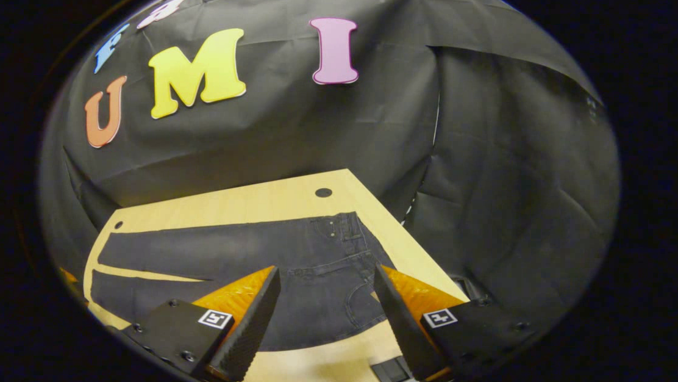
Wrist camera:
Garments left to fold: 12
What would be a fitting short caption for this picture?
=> Gripper over trousers on a table
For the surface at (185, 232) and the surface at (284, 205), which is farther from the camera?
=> surface at (284, 205)
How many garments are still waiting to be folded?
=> 12 garments
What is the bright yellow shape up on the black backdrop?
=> It is a large letter M.
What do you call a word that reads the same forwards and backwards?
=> A palindrome
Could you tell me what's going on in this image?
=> A two-fingered gripper is held over a pair of dark trousers laid on a light wooden table, with colourful letters on a black cloth backdrop behind.
